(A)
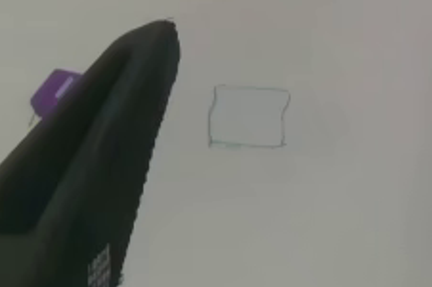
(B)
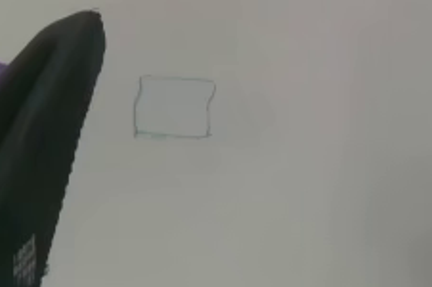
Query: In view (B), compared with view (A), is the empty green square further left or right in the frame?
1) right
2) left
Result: 2
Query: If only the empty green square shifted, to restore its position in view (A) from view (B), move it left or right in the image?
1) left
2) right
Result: 2
